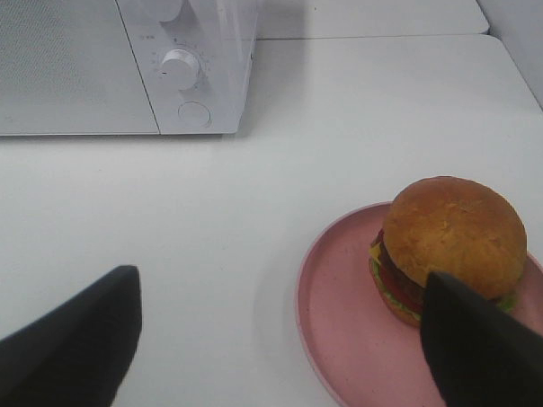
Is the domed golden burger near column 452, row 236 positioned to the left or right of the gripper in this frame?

Pretty sure it's right.

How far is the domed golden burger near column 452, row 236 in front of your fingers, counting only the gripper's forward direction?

163 mm from the fingertips.

